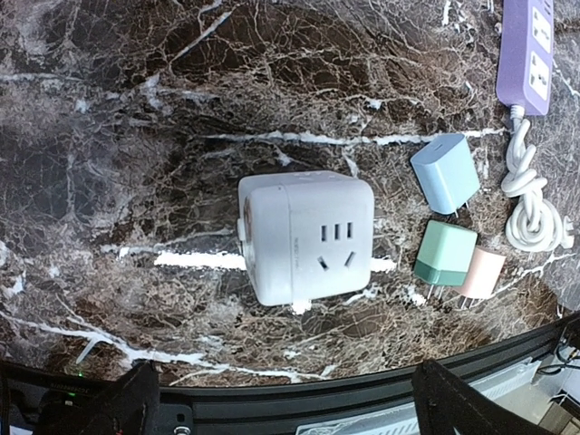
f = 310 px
Tell me: which way should the gripper move sideways to line up with the blue plug at pixel [444, 167], left or right?
A) left
B) right
B
To get to the white plug at pixel [304, 222] in this view, which way must the marble at pixel [140, 106] slide, left or right?
A) right
B) left
A
In the photo, compared with the marble at pixel [140, 106], is the white plug at pixel [304, 222] down or up?
A) down
B) up
A
Should the gripper move up or down in the image if it needs to get away from the blue plug at pixel [444, 167]?
A) up
B) down
B
